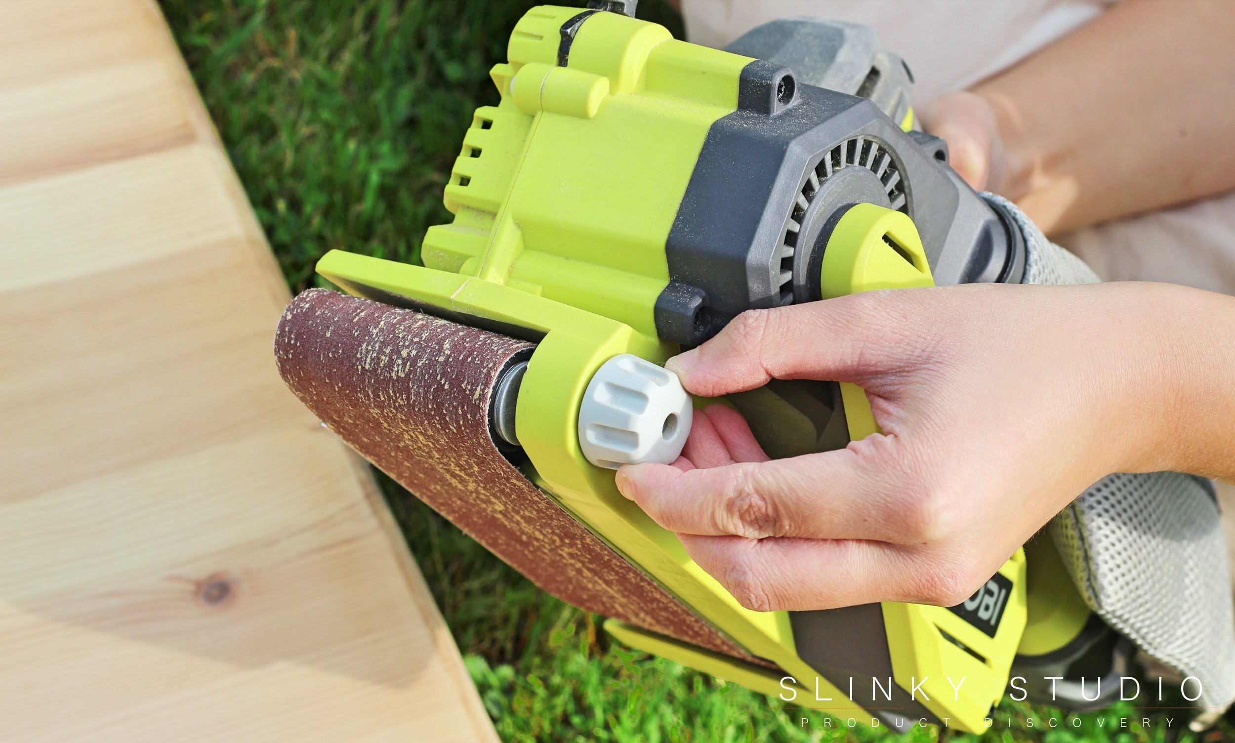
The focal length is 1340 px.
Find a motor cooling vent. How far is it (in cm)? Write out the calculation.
Pixel: (819, 181)
Endpoints: (779, 303), (882, 144)
Size in the image = sqrt((882 - 779)**2 + (303 - 144)**2) = 189 px
Physical size ~ 6.2 cm
Distance from the camera = focal length * physical size / size in the image = 1340 * 6.2 / 189 = 44.0 cm
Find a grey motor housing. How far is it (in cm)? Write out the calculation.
Pixel: (806, 194)
Endpoints: (673, 224), (960, 179)
Size in the image = sqrt((960 - 673)**2 + (224 - 179)**2) = 291 px
Physical size ~ 9.2 cm
Distance from the camera = focal length * physical size / size in the image = 1340 * 9.2 / 291 = 42.4 cm
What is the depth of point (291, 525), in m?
0.628
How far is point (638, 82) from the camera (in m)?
0.458
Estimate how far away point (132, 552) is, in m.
0.612
